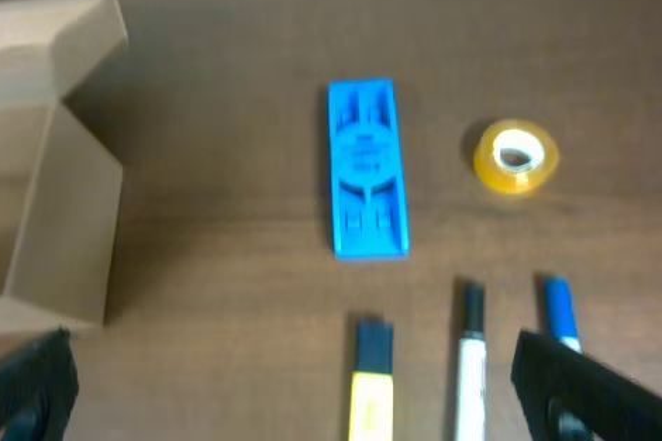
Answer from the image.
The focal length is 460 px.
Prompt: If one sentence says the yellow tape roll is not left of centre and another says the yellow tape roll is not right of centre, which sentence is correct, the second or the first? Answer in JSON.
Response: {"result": "the first"}

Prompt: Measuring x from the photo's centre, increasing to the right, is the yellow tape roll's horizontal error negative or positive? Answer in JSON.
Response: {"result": "positive"}

